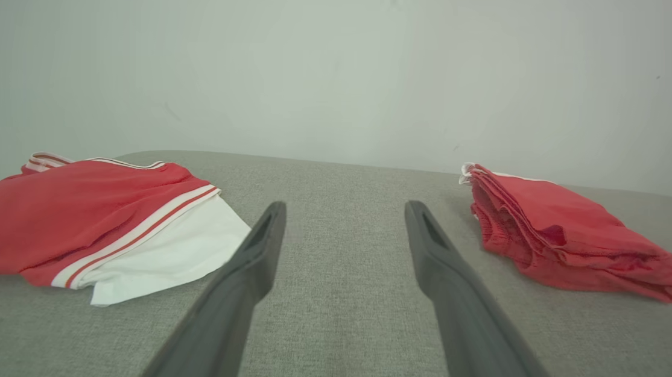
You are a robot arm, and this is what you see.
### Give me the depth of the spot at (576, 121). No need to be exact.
Around 24 inches.

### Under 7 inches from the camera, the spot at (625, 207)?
No.

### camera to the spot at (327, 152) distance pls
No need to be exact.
Depth: 25 inches.

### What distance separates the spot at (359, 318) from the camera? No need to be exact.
It's about 8 inches away.

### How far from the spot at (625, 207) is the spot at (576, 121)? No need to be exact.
About 10 inches.

